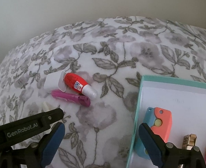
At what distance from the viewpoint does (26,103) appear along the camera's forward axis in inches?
8.65

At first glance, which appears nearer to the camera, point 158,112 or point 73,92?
point 158,112

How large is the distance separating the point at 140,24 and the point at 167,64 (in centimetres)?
16.6

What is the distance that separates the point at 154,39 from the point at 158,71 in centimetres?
10.1

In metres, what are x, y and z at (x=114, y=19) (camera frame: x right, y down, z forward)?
(0.040, -0.225, 0.316)

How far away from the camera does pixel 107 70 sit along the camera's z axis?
0.675 ft

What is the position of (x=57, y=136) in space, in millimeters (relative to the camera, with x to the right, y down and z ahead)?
(-43, 49, 85)

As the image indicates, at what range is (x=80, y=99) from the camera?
0.167 metres

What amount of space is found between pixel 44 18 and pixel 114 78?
483mm

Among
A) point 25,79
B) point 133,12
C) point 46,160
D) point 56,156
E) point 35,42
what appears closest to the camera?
point 46,160

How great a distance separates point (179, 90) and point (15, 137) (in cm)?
22.7

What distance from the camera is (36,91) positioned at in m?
0.229

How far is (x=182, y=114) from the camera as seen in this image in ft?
0.420

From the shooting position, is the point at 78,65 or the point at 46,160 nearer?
the point at 46,160

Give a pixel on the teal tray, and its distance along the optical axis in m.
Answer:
(135, 124), 0.118 m

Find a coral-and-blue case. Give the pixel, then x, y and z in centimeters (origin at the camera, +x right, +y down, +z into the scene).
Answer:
(160,124), at (7.6, 5.0, 11.5)

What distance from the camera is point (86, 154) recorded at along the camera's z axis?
0.136 m

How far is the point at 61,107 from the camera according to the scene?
0.619ft

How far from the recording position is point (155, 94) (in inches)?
6.12
